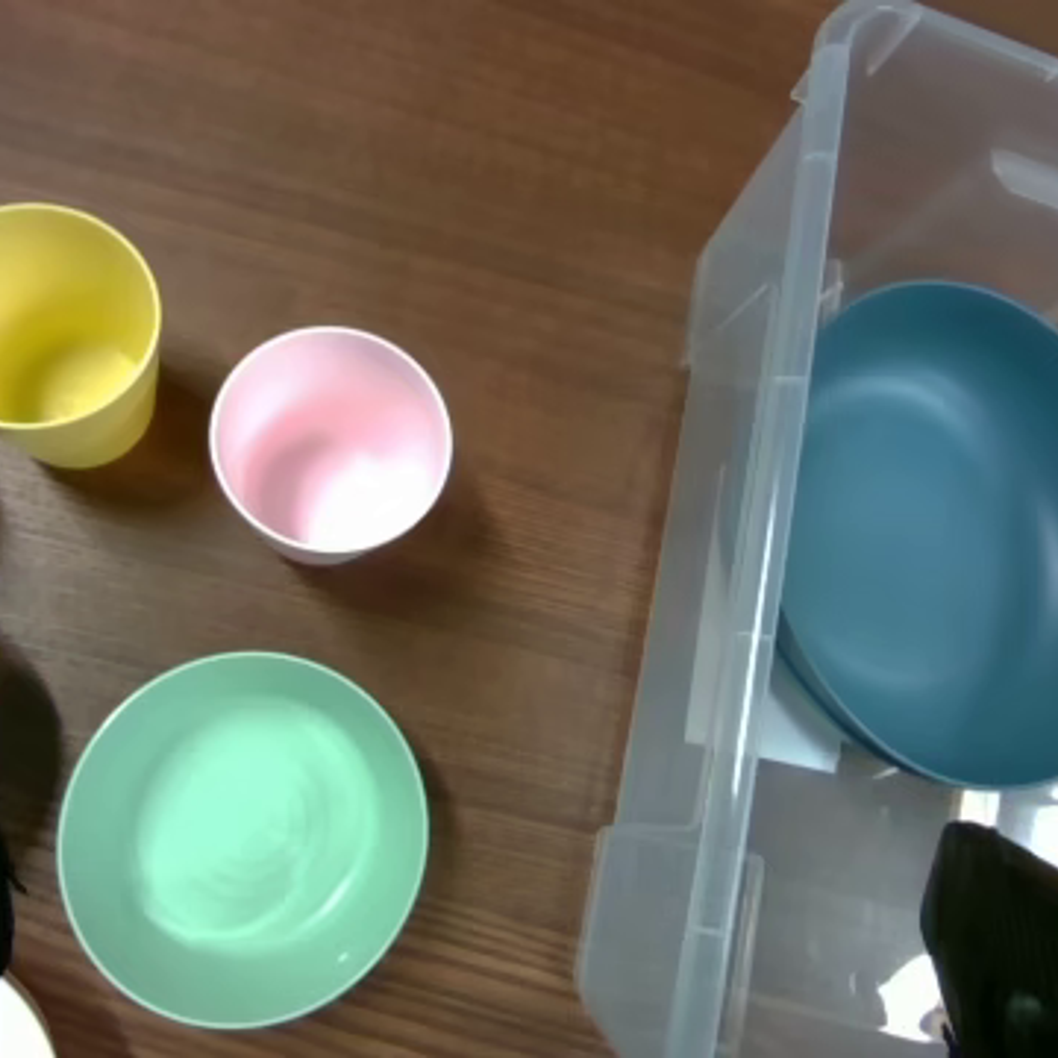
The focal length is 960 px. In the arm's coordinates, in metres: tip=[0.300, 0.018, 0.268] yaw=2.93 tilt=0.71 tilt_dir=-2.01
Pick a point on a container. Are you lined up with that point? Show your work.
Container: pixel (974, 163)
Going straight down, the gripper lands at: (328, 784)
Error right in the image ~ 0.239 m
Error up in the image ~ 0.244 m
Image right, in the arm's axes = (cos(yaw), sin(yaw)) = (cos(2.93), sin(2.93)) = (-0.978, 0.210)
Image up, in the arm's axes = (-sin(yaw), cos(yaw)) = (-0.210, -0.978)
Move = error right * image right + error up * image up = 0.239 * (-0.978, 0.210) + 0.244 * (-0.210, -0.978) = (-0.285, -0.188) m
Target = tip + move = (0.300, 0.018) + (-0.285, -0.188) = (0.015, -0.170) m
Length of the move = sqrt((-0.285)**2 + (-0.188)**2) = 0.341 m
Lined up (within 0.02 m)? 0.341 >= 0.02, so no
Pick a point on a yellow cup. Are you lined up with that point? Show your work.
Yellow cup: pixel (33, 292)
Going straight down, the gripper lands at: (328, 784)
Error right in the image ~ -0.114 m
Error up in the image ~ 0.170 m
Image right, in the arm's axes = (cos(yaw), sin(yaw)) = (cos(2.93), sin(2.93)) = (-0.978, 0.210)
Image up, in the arm's axes = (-sin(yaw), cos(yaw)) = (-0.210, -0.978)
Move = error right * image right + error up * image up = -0.114 * (-0.978, 0.210) + 0.170 * (-0.210, -0.978) = (0.076, -0.190) m
Target = tip + move = (0.300, 0.018) + (0.076, -0.190) = (0.376, -0.172) m
Length of the move = sqrt(0.076**2 + (-0.190)**2) = 0.205 m
Lined up (within 0.02 m)? 0.205 >= 0.02, so no
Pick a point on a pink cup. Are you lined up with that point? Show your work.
Pink cup: pixel (333, 436)
Going straight down, the gripper lands at: (328, 784)
Error right in the image ~ -0.004 m
Error up in the image ~ 0.135 m
Image right, in the arm's axes = (cos(yaw), sin(yaw)) = (cos(2.93), sin(2.93)) = (-0.978, 0.210)
Image up, in the arm's axes = (-sin(yaw), cos(yaw)) = (-0.210, -0.978)
Move = error right * image right + error up * image up = -0.004 * (-0.978, 0.210) + 0.135 * (-0.210, -0.978) = (-0.024, -0.133) m
Target = tip + move = (0.300, 0.018) + (-0.024, -0.133) = (0.276, -0.115) m
Length of the move = sqrt((-0.024)**2 + (-0.133)**2) = 0.135 m
Lined up (within 0.02 m)? 0.135 >= 0.02, so no
